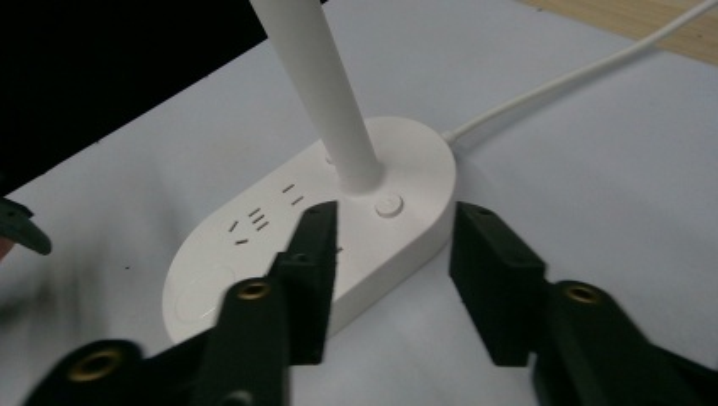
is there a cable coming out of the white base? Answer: Yes, a white cable runs from the back of the base toward the upper right.
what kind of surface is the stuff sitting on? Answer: It's on a plain, light grey-white flat surface, with a bit of wood-look surface showing at the top right.
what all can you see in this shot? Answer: A white oval base with slots, a round knob and an upright post, a white cord, black gripper fingers, and part of a dark green object at the left edge.
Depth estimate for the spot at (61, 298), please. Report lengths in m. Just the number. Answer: 0.267
